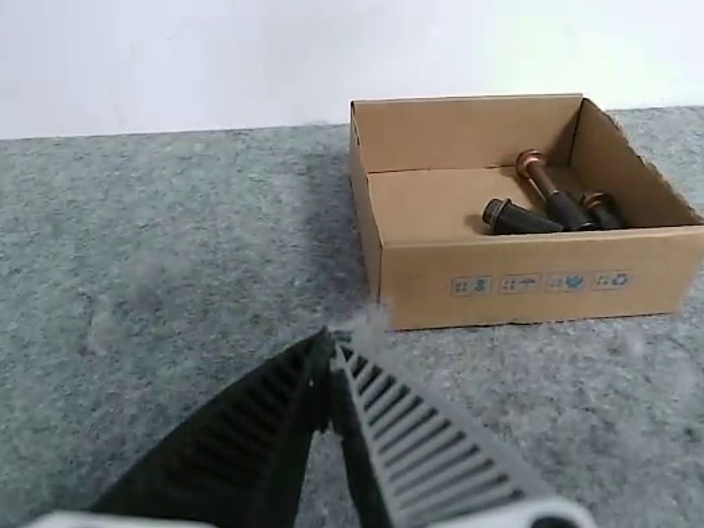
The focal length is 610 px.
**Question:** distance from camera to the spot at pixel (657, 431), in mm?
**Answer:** roughly 245 mm

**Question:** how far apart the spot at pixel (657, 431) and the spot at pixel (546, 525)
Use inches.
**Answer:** roughly 7.8 in

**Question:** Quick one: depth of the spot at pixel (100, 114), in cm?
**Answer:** roughly 44.7 cm

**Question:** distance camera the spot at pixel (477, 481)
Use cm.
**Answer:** roughly 8.6 cm

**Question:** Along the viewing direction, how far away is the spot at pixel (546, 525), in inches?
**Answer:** roughly 3.0 in

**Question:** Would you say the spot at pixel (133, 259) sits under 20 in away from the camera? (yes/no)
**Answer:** yes

